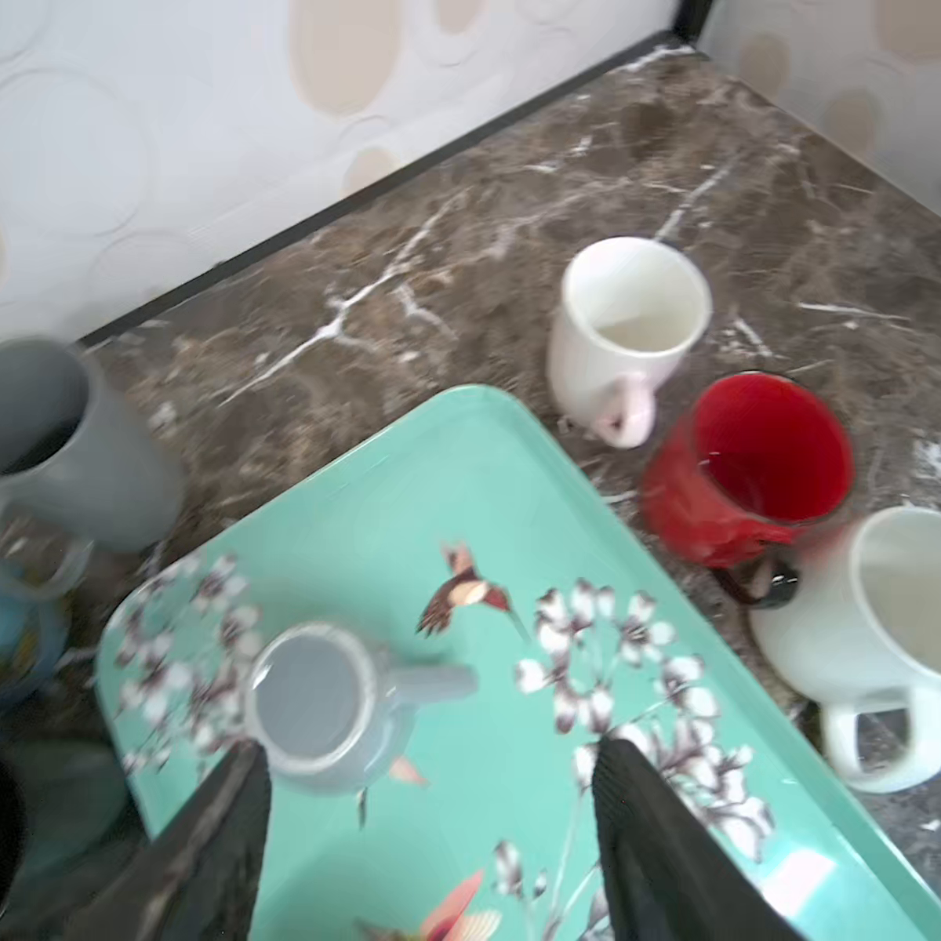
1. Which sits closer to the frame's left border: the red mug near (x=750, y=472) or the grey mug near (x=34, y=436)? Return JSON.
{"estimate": "the grey mug"}
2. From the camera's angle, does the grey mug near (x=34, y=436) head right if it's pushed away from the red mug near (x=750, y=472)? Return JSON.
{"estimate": "no"}
